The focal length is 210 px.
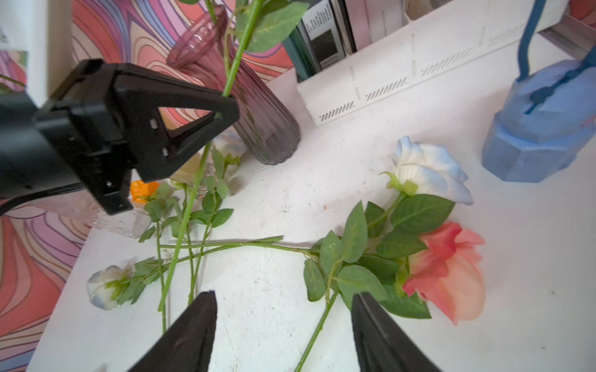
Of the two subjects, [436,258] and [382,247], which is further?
[382,247]

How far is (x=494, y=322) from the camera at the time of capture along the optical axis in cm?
18.3

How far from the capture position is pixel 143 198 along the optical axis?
53.1cm

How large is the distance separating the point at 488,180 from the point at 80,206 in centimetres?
67.8

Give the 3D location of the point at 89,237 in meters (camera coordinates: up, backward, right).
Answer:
(-0.155, -0.658, -0.627)

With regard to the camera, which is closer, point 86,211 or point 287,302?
point 287,302

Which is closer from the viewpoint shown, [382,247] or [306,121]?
[382,247]

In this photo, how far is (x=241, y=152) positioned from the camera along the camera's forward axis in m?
0.434

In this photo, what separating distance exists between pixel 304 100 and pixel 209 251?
0.294 meters

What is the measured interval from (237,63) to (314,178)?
0.696 feet

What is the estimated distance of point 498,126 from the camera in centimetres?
19.7

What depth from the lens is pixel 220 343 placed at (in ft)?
0.964

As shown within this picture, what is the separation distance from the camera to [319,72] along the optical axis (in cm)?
31.3

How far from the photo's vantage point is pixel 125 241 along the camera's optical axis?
54.3cm

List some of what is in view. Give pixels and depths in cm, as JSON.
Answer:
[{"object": "white-blue rose", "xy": [426, 174], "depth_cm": 21.4}]

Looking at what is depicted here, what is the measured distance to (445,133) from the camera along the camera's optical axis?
274 millimetres

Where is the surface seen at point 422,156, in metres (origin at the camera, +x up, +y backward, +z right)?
(0.030, -0.223, 0.144)

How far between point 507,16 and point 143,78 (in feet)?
1.354
